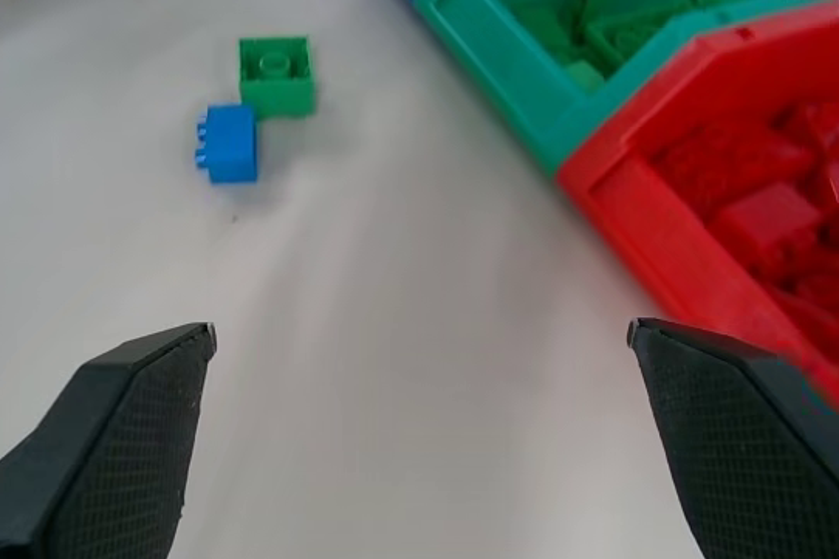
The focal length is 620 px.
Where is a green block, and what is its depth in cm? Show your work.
Location: (276, 65)
Opposite edges: (275, 39), (278, 117)
Size in pixels = √((278 − 275)² + (117 − 39)²) = 78 px
Real size ≈ 3.4 cm
Distance = focal length × real size / size in pixels = 620 × 3.4 / 78 = 27.0 cm
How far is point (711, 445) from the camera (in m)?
0.080
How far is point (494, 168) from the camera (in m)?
0.272
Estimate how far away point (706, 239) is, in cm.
20.5
